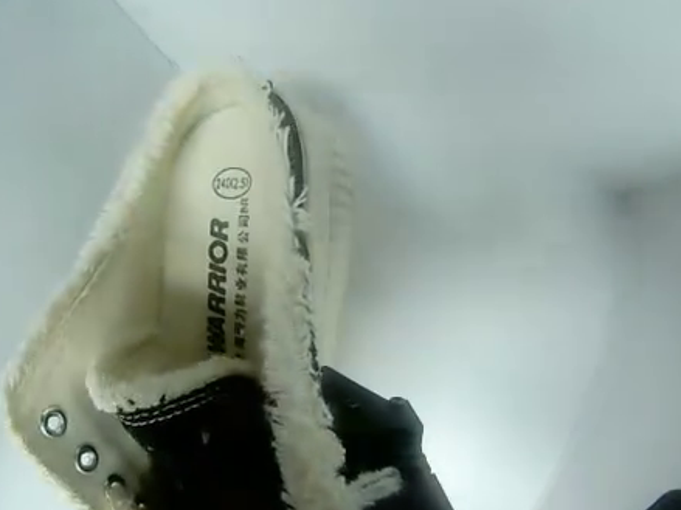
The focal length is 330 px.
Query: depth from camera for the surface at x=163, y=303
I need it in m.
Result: 0.110
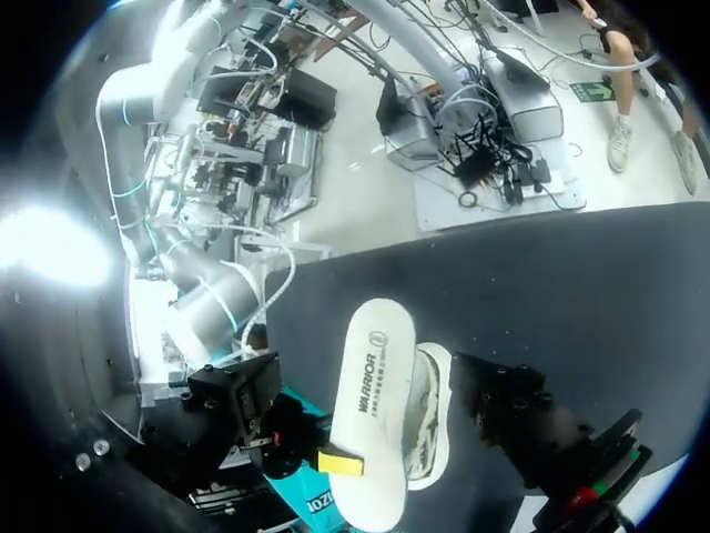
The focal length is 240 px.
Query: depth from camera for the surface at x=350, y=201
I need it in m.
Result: 1.521
